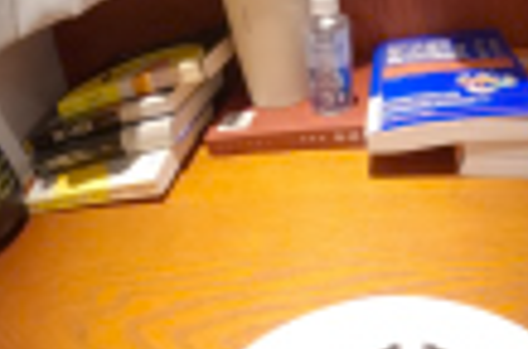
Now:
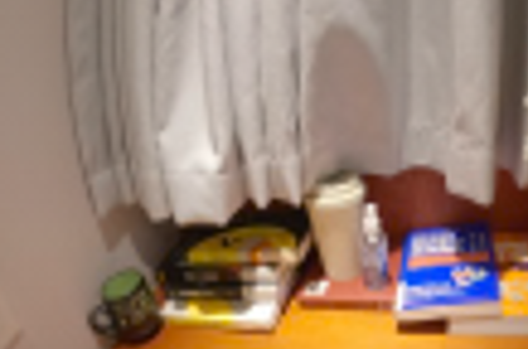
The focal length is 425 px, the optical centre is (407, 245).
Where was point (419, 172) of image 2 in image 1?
out of view
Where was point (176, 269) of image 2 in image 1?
[46, 132]
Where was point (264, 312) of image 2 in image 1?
[151, 166]
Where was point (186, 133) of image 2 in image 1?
out of view
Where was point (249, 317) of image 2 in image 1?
[130, 178]
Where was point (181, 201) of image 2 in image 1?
out of view
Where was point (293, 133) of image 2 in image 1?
out of view
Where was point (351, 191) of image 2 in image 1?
out of view
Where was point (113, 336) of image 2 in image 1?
out of view
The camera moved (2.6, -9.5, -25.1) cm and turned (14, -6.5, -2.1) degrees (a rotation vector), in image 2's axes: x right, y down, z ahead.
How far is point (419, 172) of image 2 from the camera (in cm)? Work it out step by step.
Same point in image 1: out of view, so can't triangulate
Depth ≈ 69.8 cm
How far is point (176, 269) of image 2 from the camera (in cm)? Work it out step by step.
Same point in image 1: (46, 132)
Lens distortion: too large to triangulate
Depth ≈ 65.0 cm
